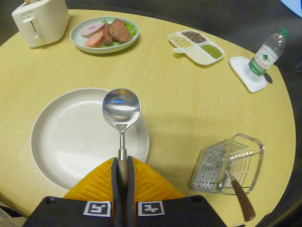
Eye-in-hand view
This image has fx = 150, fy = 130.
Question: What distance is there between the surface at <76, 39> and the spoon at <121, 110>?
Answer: The real-world distance between the surface at <76, 39> and the spoon at <121, 110> is approximately 375mm.

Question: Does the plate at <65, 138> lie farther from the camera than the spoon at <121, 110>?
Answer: Yes

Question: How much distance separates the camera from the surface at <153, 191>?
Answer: From the lens, the surface at <153, 191> is about 93mm away.

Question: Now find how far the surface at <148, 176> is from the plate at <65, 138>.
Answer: A string stretched from the plate at <65, 138> to the surface at <148, 176> would measure 204mm.

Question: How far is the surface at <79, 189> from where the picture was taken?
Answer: The surface at <79, 189> sits 84mm from the camera.

